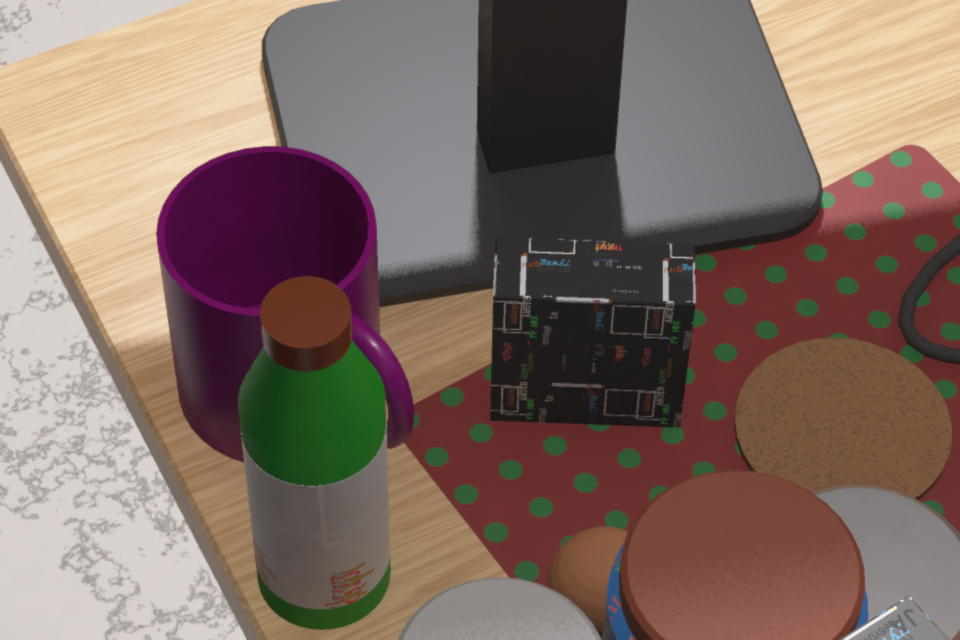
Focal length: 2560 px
Tell me whether the coaster near (843, 418) is closer to the camera than the bottle near (316, 460).
No
So how far away from us is the box near (591, 331) in this picture? No need to be exact. Use a full sentence.
The range from the camera to the box near (591, 331) is 38 in.
Depth ordering question: the spot at (131, 443) in front of the spot at (218, 187) relative to the camera?
No
At what distance from the camera does the spot at (453, 93) appear? No need to be exact. Use a full sentence.
The estimated depth of the spot at (453, 93) from the camera is 44 in.
I want to know how far the mug near (250, 250) is from the camera. No need to be exact. Use a full sentence.
Measured from the camera, the mug near (250, 250) is 40 in away.
What's the distance to the spot at (728, 462) from the camera position? No need to be exact. Use a full sentence.
The spot at (728, 462) appears at a camera distance of 40 in.
